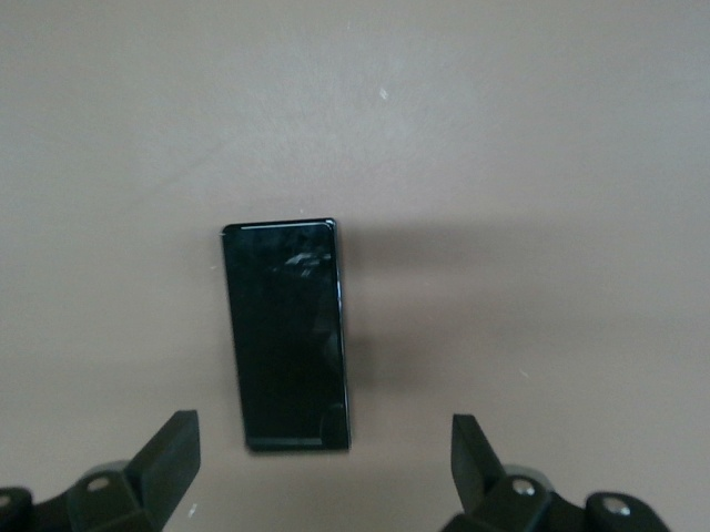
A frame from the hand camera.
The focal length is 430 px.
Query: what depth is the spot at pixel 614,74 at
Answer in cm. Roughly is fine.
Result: ~25 cm
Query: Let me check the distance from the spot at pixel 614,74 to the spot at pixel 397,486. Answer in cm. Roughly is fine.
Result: ~30 cm
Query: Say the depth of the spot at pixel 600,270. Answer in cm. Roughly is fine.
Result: ~27 cm
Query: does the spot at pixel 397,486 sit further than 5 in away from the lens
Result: Yes
